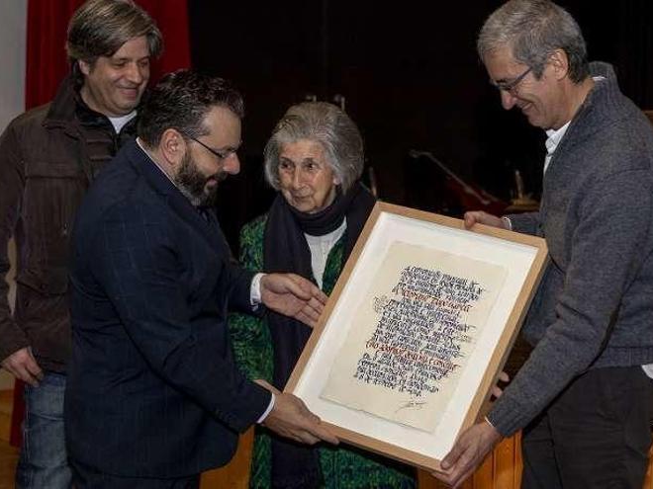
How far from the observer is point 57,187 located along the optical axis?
118 inches

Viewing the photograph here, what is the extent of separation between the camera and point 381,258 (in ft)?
9.09

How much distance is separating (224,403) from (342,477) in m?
0.55

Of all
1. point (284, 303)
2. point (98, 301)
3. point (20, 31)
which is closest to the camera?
point (98, 301)

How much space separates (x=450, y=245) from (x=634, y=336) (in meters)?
0.48

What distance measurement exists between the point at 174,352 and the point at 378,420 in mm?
556

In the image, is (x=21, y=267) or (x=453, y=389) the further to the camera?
(x=21, y=267)

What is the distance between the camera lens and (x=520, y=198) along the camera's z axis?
24.5 feet

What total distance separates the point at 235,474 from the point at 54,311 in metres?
1.37

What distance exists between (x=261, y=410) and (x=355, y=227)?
2.05 feet

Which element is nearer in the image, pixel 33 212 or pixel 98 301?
pixel 98 301

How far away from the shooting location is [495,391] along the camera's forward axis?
263 cm

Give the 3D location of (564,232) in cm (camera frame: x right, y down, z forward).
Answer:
(49, -2, 243)

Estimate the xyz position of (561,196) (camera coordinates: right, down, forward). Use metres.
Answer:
(0.48, -0.10, 2.45)

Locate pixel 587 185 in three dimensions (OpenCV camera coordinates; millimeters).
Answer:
(516, -118, 2353)

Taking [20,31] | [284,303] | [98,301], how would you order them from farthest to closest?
[20,31], [284,303], [98,301]

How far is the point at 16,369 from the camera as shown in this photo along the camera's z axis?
9.71ft

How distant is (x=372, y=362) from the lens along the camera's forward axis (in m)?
2.69

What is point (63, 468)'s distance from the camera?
9.77 feet

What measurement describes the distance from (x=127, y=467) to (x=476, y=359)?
2.54ft

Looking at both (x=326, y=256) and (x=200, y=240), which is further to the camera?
(x=326, y=256)

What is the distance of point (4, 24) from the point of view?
574 cm

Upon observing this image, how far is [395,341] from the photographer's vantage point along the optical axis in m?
2.69
